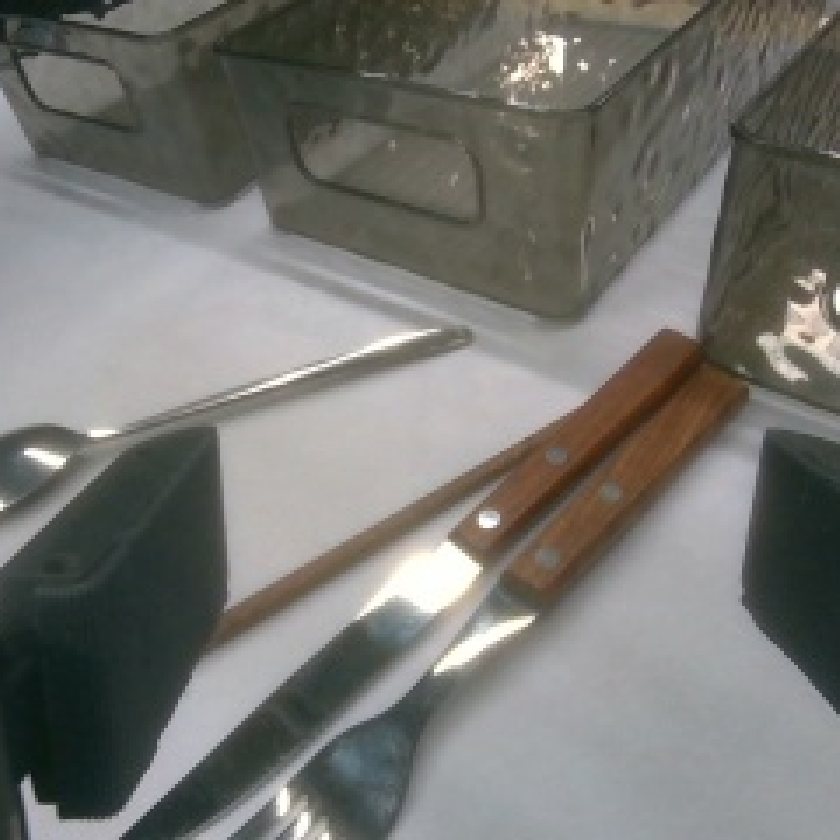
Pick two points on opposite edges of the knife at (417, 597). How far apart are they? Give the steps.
True size ≈ 1.5 cm
Edges: (394, 574), (433, 614)
Size in pixels = sqrt((433 - 394)^2 + (614 - 574)^2) = 56 px
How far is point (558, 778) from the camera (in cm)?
16.2
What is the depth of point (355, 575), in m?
0.204
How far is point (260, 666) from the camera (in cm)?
18.9
